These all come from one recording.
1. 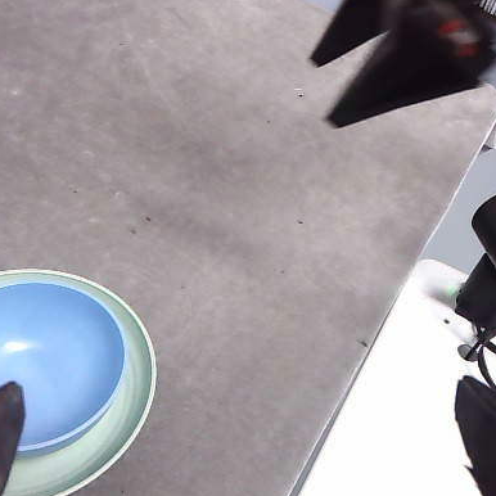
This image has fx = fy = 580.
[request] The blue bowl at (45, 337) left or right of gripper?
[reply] Left
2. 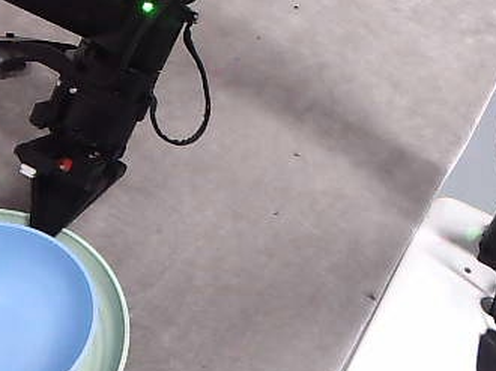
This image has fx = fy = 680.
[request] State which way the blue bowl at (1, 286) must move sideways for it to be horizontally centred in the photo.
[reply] Right
